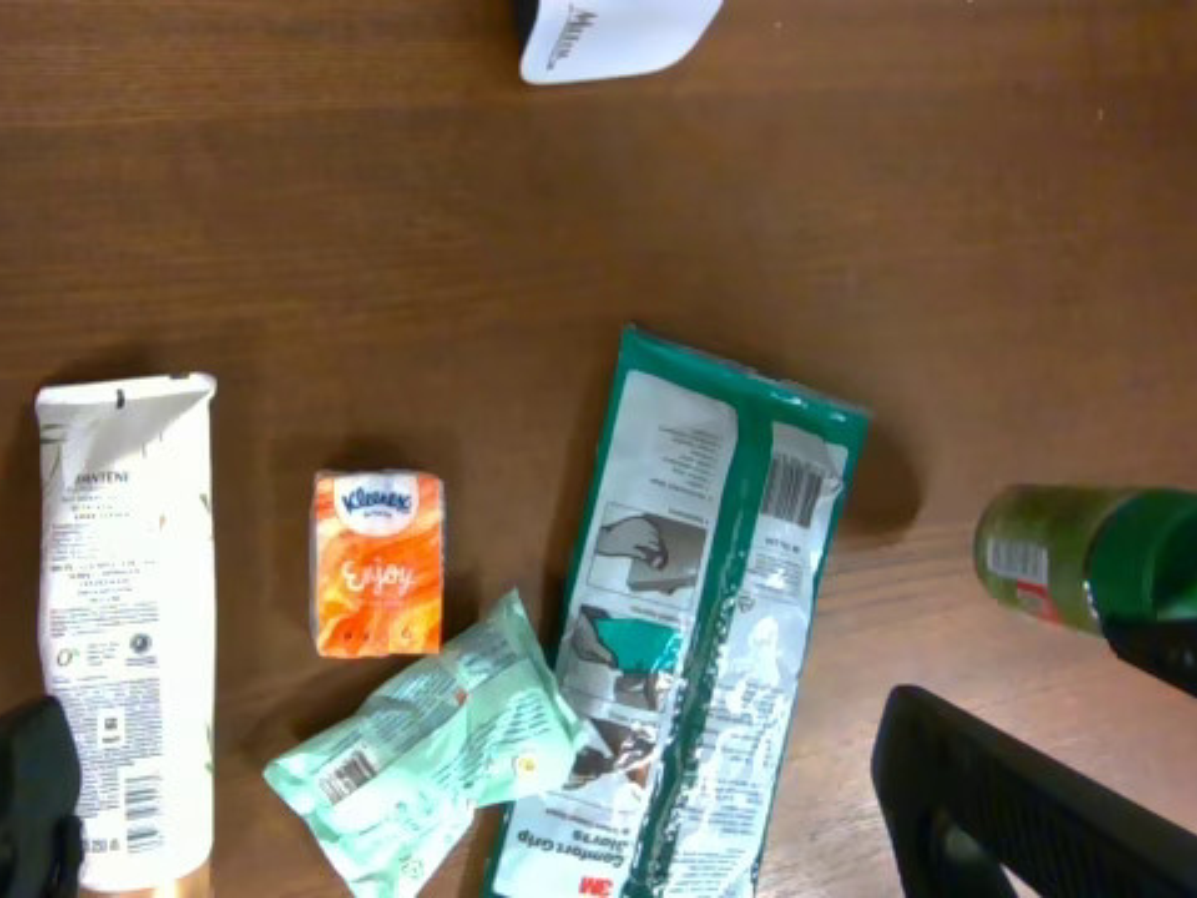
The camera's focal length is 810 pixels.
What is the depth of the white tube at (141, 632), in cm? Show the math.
Physical span ≈ 6.0 cm
Opposite edges: (41, 632), (213, 632)
Apparent span = 213 - 41 = 172 px
Distance from the camera = focal length * physical span / apparent span = 810 * 6.0 / 172 = 28.3 cm
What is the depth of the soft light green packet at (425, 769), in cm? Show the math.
Physical span ≈ 11.8 cm
Opposite edges: (320, 845), (553, 678)
Apparent span = sqrt((553 - 320)^2 + (845 - 678)^2) = 287 px
Distance from the camera = focal length * physical span / apparent span = 810 * 11.8 / 287 = 33.3 cm
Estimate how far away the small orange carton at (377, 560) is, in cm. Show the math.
Physical span ≈ 7.5 cm
Opposite edges: (377, 472), (377, 654)
Apparent span = 654 - 472 = 182 px
Distance from the camera = focal length * physical span / apparent span = 810 * 7.5 / 182 = 33.4 cm
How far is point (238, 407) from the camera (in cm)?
34.8
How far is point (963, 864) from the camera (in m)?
0.081
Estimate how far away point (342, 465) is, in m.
0.358
